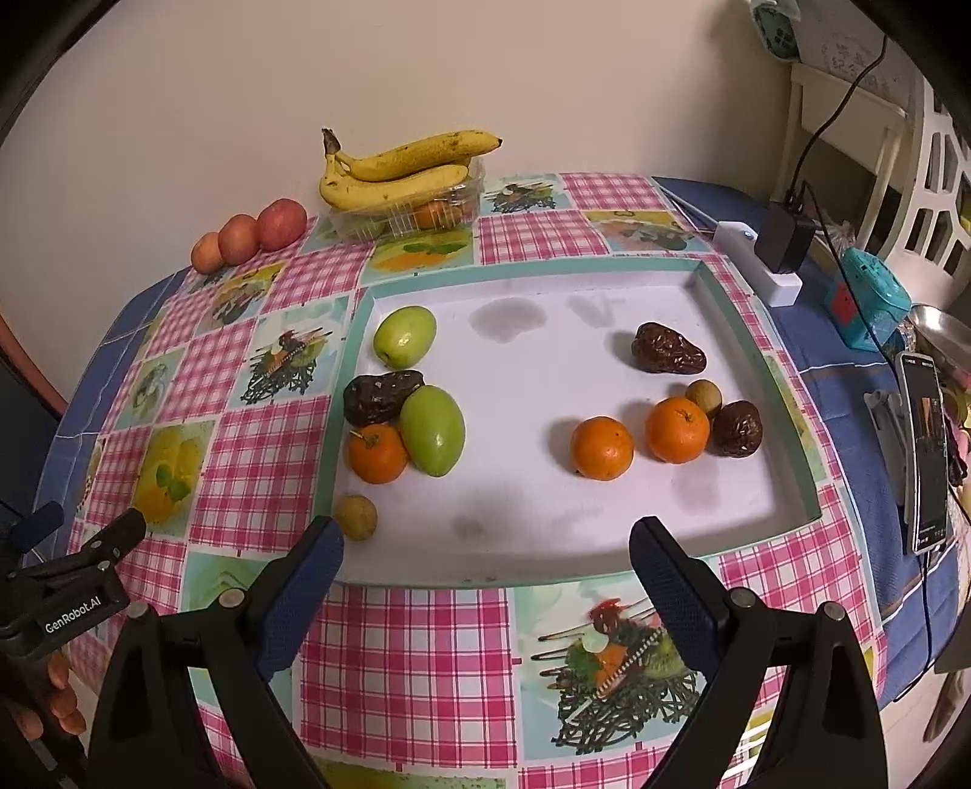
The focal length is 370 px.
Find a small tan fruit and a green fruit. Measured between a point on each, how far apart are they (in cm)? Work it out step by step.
Small tan fruit: pixel (355, 513), depth: about 19.3 cm
Green fruit: pixel (429, 423), depth: about 20.2 cm
Difference across the image: about 6.5 cm
Depth difference = 20.2 - 19.3 = 0.9 cm
Straight-line distance = sqrt(difference across the image^2 + depth difference^2) = sqrt(6.5^2 + 0.9^2) = 6.6 cm
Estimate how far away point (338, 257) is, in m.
0.383
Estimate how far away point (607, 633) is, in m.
0.162
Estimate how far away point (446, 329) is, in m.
0.285
